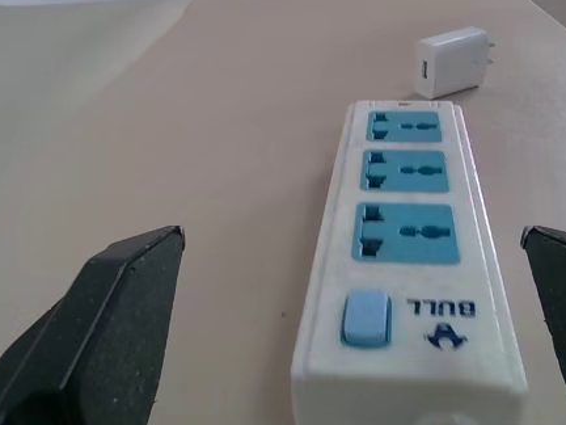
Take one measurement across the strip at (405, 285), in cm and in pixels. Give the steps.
True span ≈ 5.4 cm
Opposite edges: (305, 299), (499, 274)
Apparent span = √((499 - 305)² + (299 - 274)²) = 196 px
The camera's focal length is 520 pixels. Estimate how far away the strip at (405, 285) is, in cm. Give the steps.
Distance = focal length × true span / apparent span = 520 × 5.4 / 196 = 14.3 cm
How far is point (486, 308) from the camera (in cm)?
13.3
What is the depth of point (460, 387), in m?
0.118
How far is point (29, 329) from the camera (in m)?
0.065
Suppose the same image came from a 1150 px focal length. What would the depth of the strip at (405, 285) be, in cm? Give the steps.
Distance = focal length × true span / apparent span = 1150 × 5.4 / 196 = 31.7 cm
